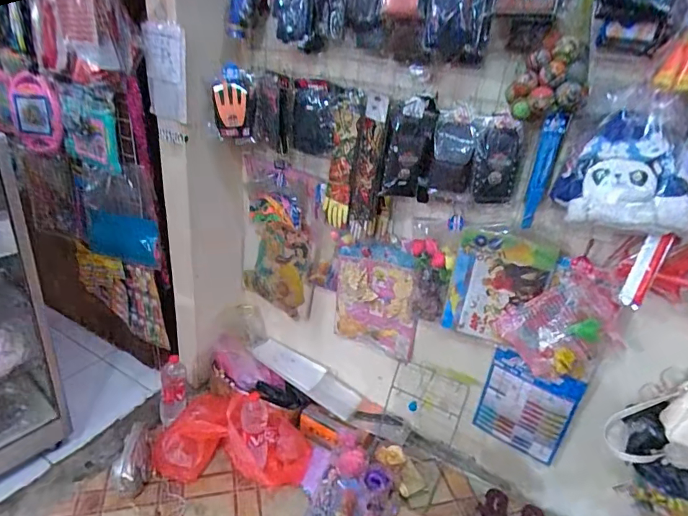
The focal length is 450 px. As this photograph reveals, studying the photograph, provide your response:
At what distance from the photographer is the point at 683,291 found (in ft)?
3.24

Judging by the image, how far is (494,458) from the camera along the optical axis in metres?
1.54

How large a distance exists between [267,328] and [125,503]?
0.79 m

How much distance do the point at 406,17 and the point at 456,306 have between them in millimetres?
779

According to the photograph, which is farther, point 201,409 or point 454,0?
point 201,409

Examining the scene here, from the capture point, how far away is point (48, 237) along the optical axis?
2.00 m

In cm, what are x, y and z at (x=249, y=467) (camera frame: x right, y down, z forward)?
(-32.6, 72.0, 152.9)

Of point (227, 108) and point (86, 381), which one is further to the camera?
point (86, 381)

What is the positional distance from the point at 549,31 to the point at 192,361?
1.67m

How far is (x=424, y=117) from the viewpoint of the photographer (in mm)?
1144

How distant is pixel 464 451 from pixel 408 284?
0.63 meters

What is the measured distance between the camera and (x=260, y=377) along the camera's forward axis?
1.77 metres

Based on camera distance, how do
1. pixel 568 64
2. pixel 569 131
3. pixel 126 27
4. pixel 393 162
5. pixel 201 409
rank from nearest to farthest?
1. pixel 568 64
2. pixel 569 131
3. pixel 393 162
4. pixel 126 27
5. pixel 201 409

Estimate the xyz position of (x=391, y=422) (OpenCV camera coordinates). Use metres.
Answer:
(0.170, 0.594, 1.629)

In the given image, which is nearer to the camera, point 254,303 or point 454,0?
point 454,0

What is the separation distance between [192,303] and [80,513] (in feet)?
2.55

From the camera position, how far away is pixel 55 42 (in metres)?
1.45

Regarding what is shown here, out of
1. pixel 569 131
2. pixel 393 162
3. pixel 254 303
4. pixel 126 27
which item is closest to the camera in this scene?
pixel 569 131

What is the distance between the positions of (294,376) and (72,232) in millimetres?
1161

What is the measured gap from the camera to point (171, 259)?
1751 mm

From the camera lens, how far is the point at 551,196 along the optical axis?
1.08 m

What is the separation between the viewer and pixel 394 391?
1506 mm

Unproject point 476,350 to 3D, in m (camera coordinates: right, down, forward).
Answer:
(0.396, 0.277, 1.356)
